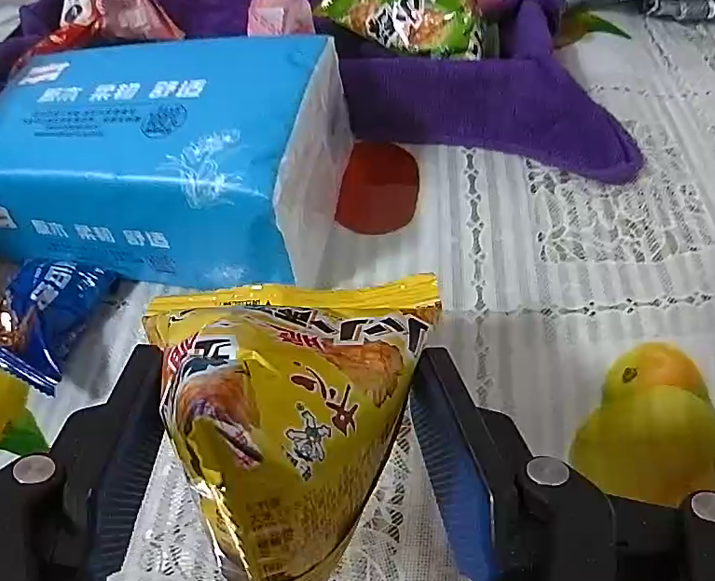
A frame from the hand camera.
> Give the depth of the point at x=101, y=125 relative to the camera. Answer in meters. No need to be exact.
Approximately 0.18m
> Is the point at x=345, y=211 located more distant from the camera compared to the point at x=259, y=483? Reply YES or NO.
YES
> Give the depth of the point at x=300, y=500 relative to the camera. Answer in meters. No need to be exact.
Approximately 0.09m
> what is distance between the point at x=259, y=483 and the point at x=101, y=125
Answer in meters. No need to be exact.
Approximately 0.15m
